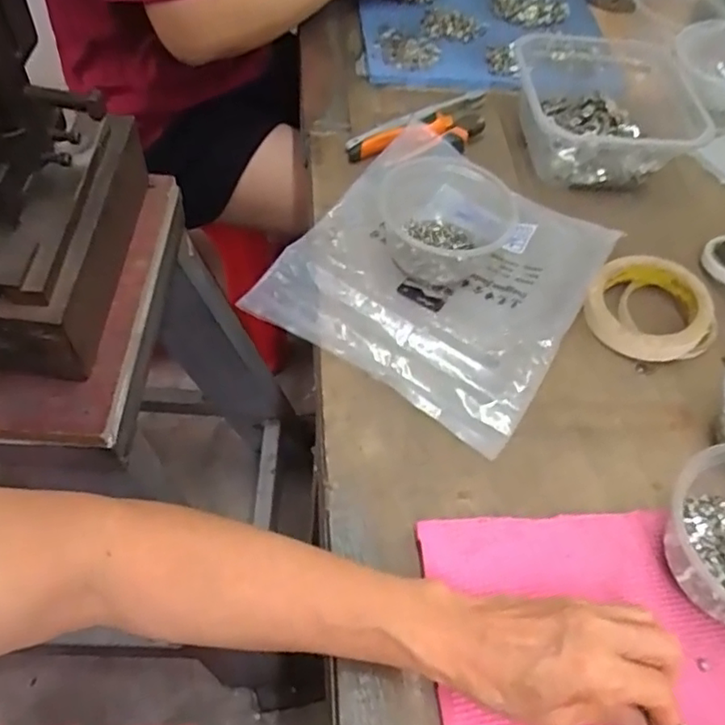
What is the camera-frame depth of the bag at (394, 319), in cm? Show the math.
Edges: (288, 245), (535, 394)
Actual span parallel to the image plane ≈ 24.5 cm
Apparent span = sqrt((535 - 288)^2 + (394 - 245)^2) = 288 px
Focal length ≈ 640 px
Distance = focal length * actual span / apparent span = 640 * 24.5 / 288 = 54.4 cm
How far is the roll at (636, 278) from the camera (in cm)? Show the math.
Edges: (583, 308), (715, 308)
Actual span parallel to the image plane ≈ 11.1 cm
Apparent span = 715 - 583 = 132 px
Distance = focal length * actual span / apparent span = 640 * 11.1 / 132 = 53.8 cm
